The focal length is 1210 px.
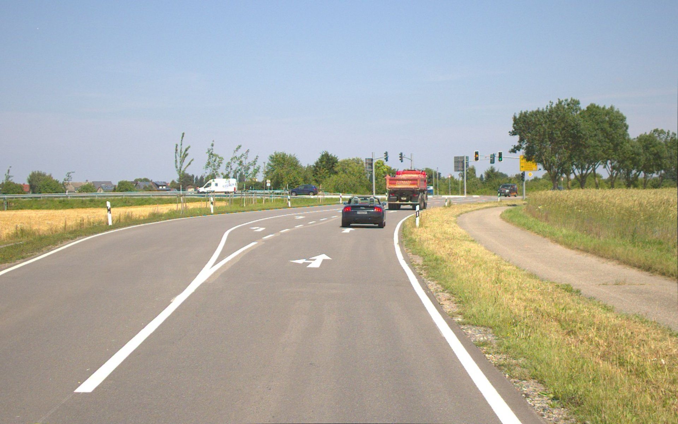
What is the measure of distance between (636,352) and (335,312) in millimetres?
4815

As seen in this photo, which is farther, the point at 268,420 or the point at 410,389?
the point at 410,389

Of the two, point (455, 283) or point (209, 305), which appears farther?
point (455, 283)

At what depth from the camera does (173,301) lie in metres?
16.1

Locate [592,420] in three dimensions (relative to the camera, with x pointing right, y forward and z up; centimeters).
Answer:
(169, 802, -140)

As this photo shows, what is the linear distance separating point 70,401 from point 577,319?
7.40 metres

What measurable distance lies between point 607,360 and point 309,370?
2660 mm

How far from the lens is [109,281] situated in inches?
765

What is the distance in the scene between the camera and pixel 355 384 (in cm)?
935

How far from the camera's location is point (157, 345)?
11.5 metres

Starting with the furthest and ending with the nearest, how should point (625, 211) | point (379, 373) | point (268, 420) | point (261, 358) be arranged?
1. point (625, 211)
2. point (261, 358)
3. point (379, 373)
4. point (268, 420)

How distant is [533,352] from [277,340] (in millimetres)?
2574

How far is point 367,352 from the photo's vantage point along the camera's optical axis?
446 inches

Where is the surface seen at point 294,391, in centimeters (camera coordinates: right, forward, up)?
(-32, 913, -138)

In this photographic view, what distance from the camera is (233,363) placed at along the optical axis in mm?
10503

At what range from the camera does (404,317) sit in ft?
47.5

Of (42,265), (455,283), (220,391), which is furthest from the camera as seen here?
(42,265)

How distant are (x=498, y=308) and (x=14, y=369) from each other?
6.64 metres

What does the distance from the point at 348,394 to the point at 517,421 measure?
1434mm

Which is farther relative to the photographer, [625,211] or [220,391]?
[625,211]

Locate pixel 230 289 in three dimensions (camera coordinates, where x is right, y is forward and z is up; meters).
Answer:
(-1.60, 18.13, -1.22)

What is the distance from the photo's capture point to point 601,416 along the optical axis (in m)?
7.97

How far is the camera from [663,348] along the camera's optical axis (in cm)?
1173
